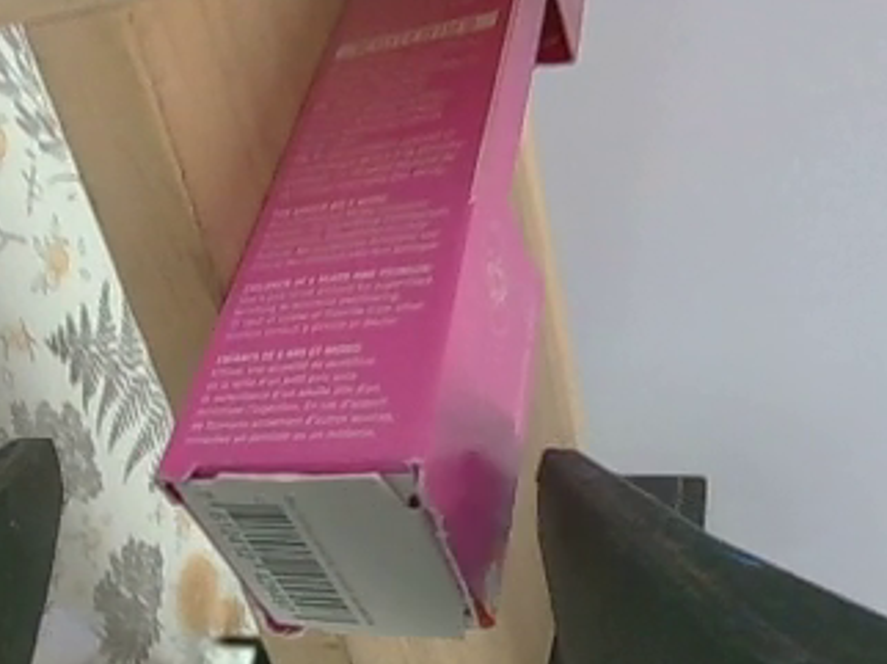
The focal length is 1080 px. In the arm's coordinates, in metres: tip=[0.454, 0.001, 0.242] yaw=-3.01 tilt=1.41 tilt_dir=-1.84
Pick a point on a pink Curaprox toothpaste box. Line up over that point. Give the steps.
Pink Curaprox toothpaste box: pixel (345, 444)
Going straight down, the gripper lands at: (293, 468)
Error right in the picture ≈ -0.028 m (as if seen from straight overhead; perspective puts the point's pixel right of the landing spot)
Error up in the picture ≈ -0.002 m
Picture right, in the arm's axes = (cos(yaw), sin(yaw)) = (cos(-3.01), sin(-3.01)) = (-0.991, -0.131)
Picture up, in the arm's axes = (-sin(yaw), cos(yaw)) = (0.131, -0.991)
Move = error right * picture right + error up * picture up = -0.028 * (-0.991, -0.131) + (-0.002) * (0.131, -0.991) = (0.027, 0.006) m
New position = tip + move = (0.454, 0.001) + (0.027, 0.006) = (0.481, 0.007) m
Length of the move = sqrt(0.027^2 + 0.006^2) = 0.028 m
Already lined up (within 0.02 m)? 0.028 >= 0.02, so no
